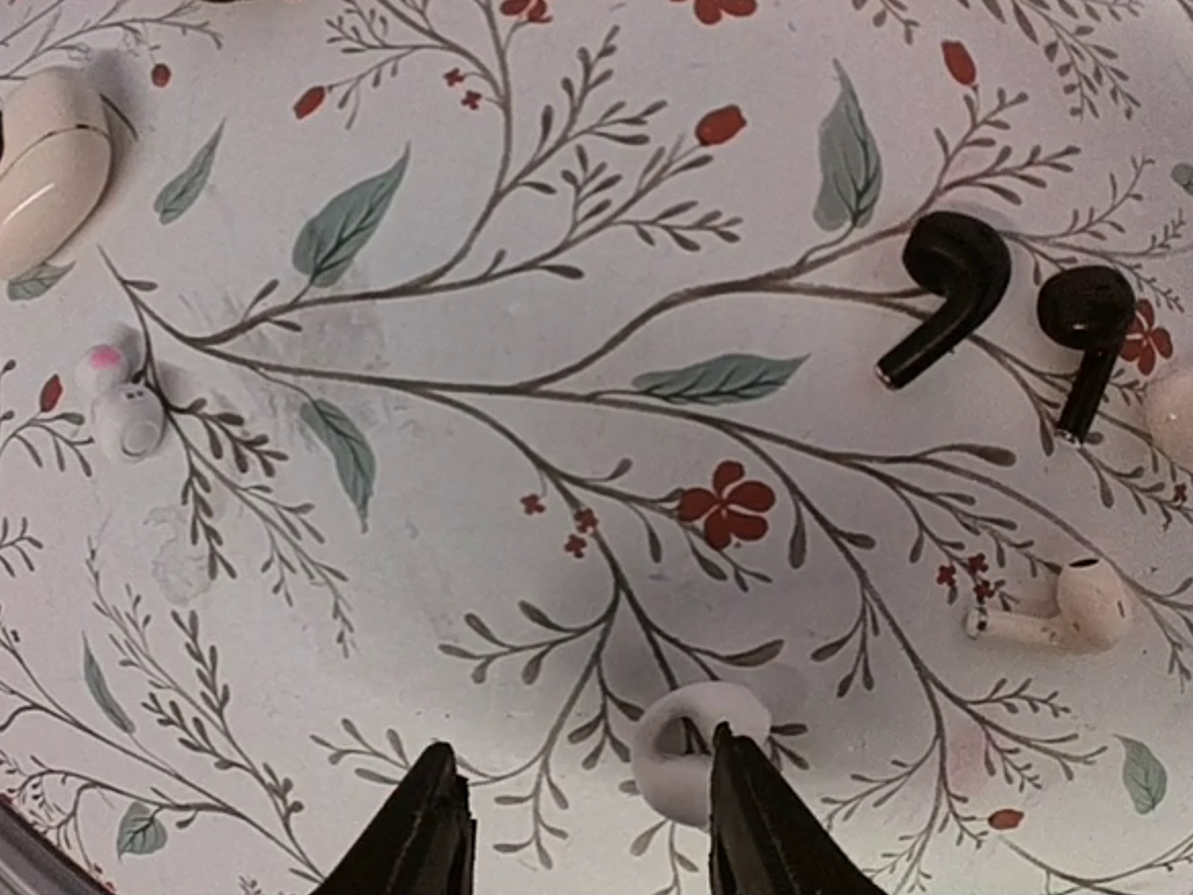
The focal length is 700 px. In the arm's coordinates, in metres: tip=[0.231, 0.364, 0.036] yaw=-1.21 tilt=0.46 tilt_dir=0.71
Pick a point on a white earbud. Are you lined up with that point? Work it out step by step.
White earbud: pixel (673, 781)
Where the gripper would land: (612, 698)
Gap right in the image ≈ 0.012 m
Gap up in the image ≈ -0.014 m
Image right, in the arm's axes = (cos(yaw), sin(yaw)) = (cos(-1.21), sin(-1.21)) = (0.353, -0.936)
Image up, in the arm's axes = (-sin(yaw), cos(yaw)) = (0.936, 0.353)
Move = gap right × image right + gap up × image up = 0.012 × (0.353, -0.936) + (-0.014) × (0.936, 0.353) = (-0.009, -0.016) m
Goal = tip + move = (0.231, 0.364) + (-0.009, -0.016) = (0.222, 0.348) m
Distance to move = √((-0.009)² + (-0.016)²) = 0.018 m
Lined up (within 0.02 m)? 0.018 < 0.02, so yes
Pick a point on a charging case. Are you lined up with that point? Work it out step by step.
Charging case: pixel (37, 182)
Where the gripper would land: (612, 698)
Gap right in the image ≈ -0.124 m
Gap up in the image ≈ 0.109 m
Image right, in the arm's axes = (cos(yaw), sin(yaw)) = (cos(-1.21), sin(-1.21)) = (0.353, -0.936)
Image up, in the arm's axes = (-sin(yaw), cos(yaw)) = (0.936, 0.353)
Move = gap right × image right + gap up × image up = -0.124 × (0.353, -0.936) + 0.109 × (0.936, 0.353) = (0.058, 0.155) m
Goal = tip + move = (0.231, 0.364) + (0.058, 0.155) = (0.289, 0.519) m
Distance to move = √(0.058² + 0.155²) = 0.165 m
Lined up (within 0.02 m)? 0.165 ≥ 0.02, so no
